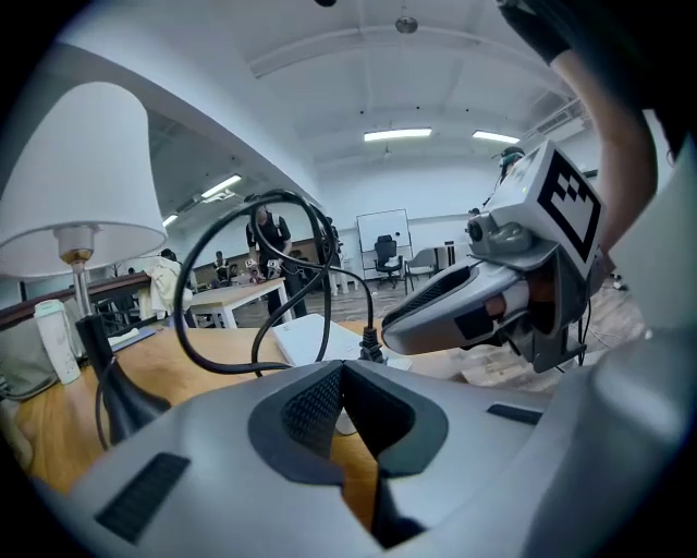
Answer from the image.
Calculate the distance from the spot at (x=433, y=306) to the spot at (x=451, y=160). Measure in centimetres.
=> 495 cm
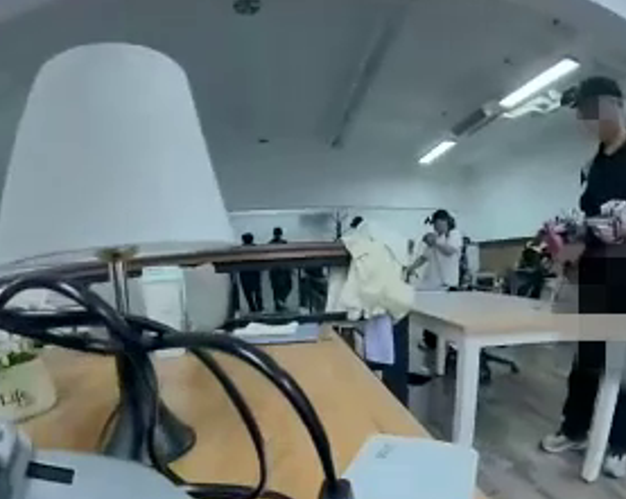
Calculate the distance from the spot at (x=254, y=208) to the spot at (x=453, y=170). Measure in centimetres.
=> 335 cm
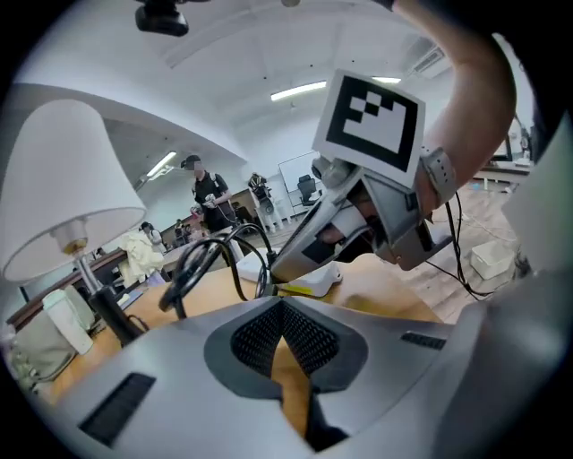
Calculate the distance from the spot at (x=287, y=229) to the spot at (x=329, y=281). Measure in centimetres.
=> 317 cm
